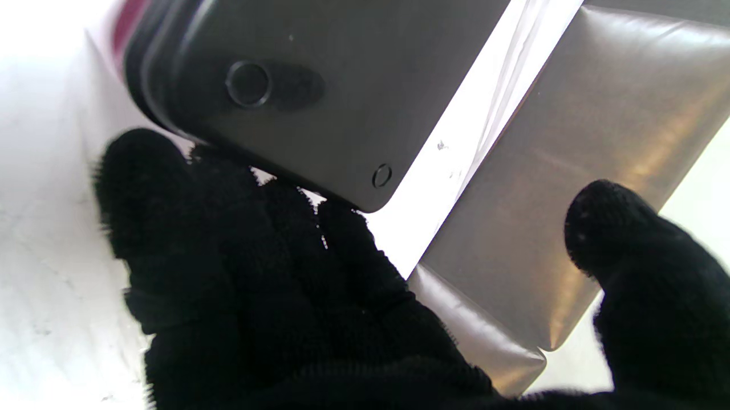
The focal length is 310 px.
Estimate the extra distance from the camera to the surface at (531, 148) compared with the surface at (561, 299).
A) 34 mm
B) 113 mm
C) 62 mm
-> C
Roughly how much farther back than the surface at (82, 103) is the surface at (685, 90)?
A) 188 mm
B) 370 mm
-> A
Does the surface at (1, 213) fall at a range of less than 77 mm from the camera?
A) Yes
B) No
-> B
Now determine: the surface at (501, 226) or the surface at (584, 343), which is farther from the camera?
A) the surface at (584, 343)
B) the surface at (501, 226)
-> B
